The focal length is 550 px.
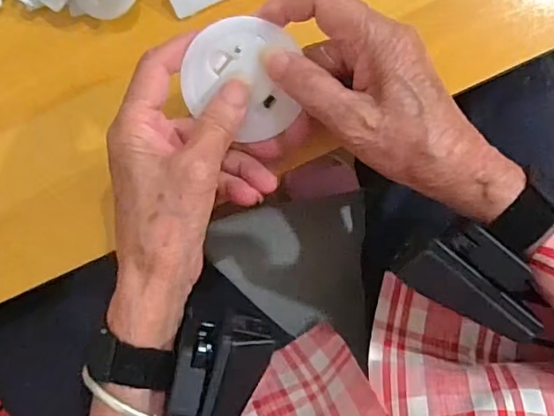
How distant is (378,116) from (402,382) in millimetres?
138

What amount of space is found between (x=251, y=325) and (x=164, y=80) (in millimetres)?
131

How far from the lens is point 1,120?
0.354 m

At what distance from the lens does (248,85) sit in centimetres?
28.9

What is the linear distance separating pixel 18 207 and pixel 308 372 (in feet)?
0.695

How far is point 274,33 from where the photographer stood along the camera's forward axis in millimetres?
277

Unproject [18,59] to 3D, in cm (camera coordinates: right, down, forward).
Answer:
(-16.7, -9.6, 34.8)

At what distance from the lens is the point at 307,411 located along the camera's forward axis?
12.61 inches

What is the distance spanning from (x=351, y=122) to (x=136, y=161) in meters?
0.105

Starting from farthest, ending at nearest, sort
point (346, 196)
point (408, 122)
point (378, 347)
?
point (346, 196) > point (378, 347) > point (408, 122)

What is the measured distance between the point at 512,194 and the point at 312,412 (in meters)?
0.163

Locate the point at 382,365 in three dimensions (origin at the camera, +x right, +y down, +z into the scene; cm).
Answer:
(5.8, 8.5, 30.5)

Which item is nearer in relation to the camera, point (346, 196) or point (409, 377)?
point (409, 377)

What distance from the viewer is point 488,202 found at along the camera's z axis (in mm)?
260

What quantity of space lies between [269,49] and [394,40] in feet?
0.211

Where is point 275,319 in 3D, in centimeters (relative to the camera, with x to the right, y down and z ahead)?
(-0.2, 8.9, 44.4)

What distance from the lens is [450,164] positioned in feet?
0.847

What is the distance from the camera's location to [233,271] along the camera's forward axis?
1.473ft

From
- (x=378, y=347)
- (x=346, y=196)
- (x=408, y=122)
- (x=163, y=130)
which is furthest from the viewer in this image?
(x=346, y=196)

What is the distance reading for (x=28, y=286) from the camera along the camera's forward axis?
34.7 cm

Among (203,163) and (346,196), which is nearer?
(203,163)

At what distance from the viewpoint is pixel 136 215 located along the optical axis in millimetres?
258
